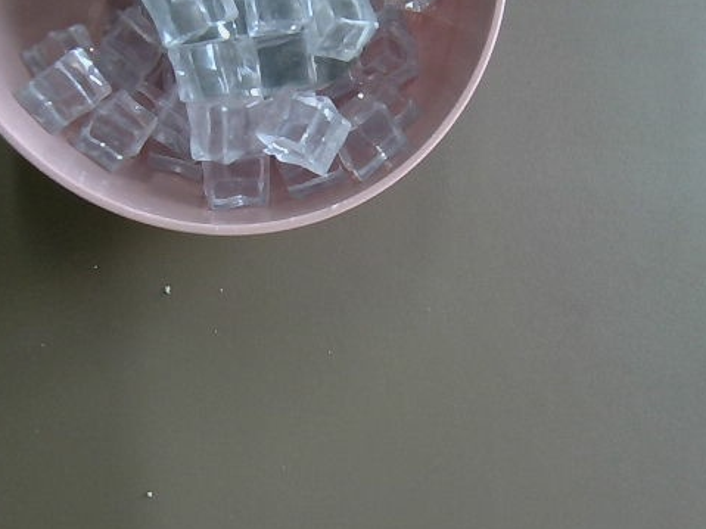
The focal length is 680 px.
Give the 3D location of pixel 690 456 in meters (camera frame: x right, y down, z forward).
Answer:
(0.180, 0.103, 0.366)

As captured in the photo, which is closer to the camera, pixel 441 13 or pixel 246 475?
pixel 441 13

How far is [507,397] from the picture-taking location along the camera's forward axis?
13.83 inches

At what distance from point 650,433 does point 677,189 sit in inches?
5.11

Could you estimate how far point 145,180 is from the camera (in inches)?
10.99

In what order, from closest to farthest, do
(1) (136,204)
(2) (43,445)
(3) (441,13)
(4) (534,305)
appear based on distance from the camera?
1. (1) (136,204)
2. (3) (441,13)
3. (2) (43,445)
4. (4) (534,305)

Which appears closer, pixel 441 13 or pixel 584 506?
pixel 441 13

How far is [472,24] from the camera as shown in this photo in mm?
260

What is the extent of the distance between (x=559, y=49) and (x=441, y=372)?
0.573 feet

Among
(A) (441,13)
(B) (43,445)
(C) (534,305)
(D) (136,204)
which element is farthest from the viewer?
(C) (534,305)

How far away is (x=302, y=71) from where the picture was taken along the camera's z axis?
0.842 ft

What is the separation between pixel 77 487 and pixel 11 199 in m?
0.140

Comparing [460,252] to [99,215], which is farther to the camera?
[460,252]

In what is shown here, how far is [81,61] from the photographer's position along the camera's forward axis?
0.257m

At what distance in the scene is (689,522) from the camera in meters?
0.367

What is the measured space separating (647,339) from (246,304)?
21.0 cm

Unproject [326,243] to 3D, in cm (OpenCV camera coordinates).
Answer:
(-1.3, -1.0, 33.6)

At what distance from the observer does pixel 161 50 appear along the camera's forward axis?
0.269m

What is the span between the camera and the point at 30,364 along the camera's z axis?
31.7 centimetres

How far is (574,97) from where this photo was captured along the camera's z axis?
352 mm

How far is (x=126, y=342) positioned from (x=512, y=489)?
209 millimetres

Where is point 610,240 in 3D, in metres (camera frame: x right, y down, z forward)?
(0.134, -0.012, 0.357)
